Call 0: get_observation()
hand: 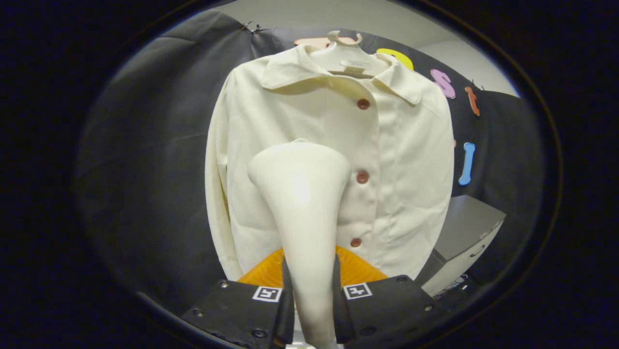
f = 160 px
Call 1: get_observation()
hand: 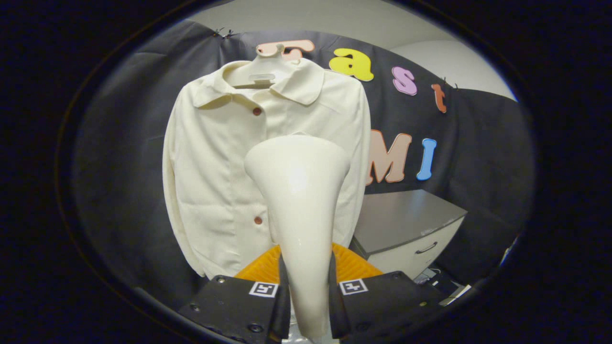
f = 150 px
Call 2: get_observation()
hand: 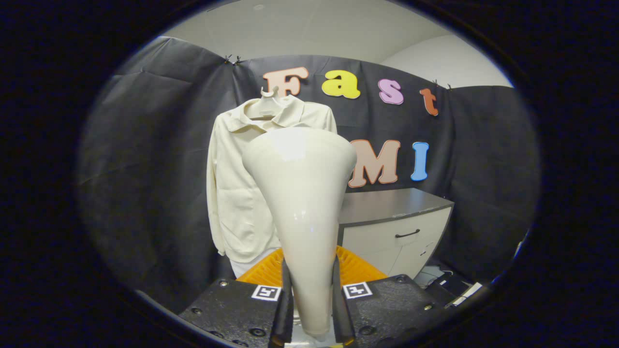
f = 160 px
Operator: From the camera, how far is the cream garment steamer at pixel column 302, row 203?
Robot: Estimated at 10.7 cm.
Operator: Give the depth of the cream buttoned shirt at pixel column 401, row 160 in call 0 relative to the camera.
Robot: 17.9 cm from the camera.
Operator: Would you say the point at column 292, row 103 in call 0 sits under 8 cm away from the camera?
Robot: no
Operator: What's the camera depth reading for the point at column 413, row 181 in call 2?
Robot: It's roughly 86.6 cm from the lens.
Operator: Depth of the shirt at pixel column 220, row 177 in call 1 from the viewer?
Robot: Estimated at 21.8 cm.
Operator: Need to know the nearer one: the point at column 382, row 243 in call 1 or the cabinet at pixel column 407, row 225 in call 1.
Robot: The point at column 382, row 243 in call 1 sits closer.
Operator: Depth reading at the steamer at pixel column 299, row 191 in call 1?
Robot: Around 11.0 cm.
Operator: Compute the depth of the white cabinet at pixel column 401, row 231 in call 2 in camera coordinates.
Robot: Approximately 43.6 cm.
